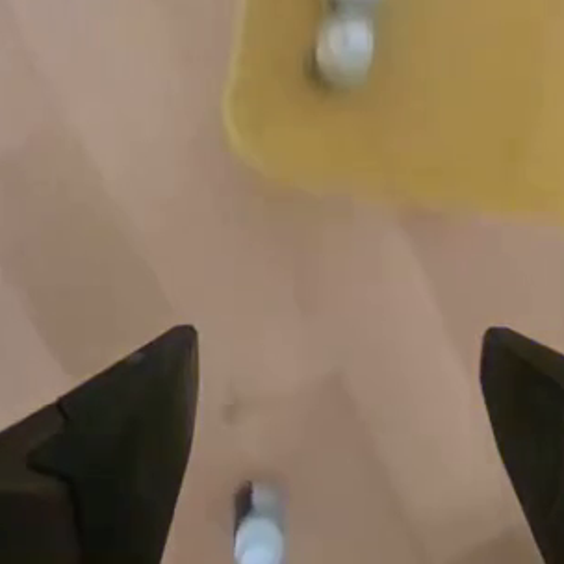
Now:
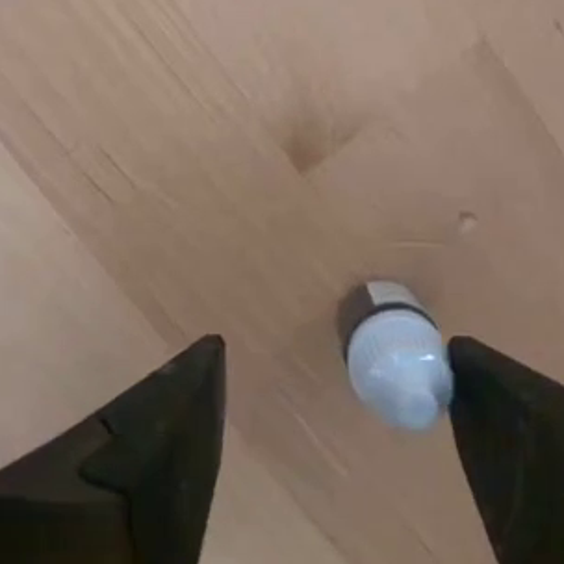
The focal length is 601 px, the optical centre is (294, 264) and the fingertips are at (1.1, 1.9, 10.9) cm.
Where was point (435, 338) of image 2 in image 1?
[278, 540]
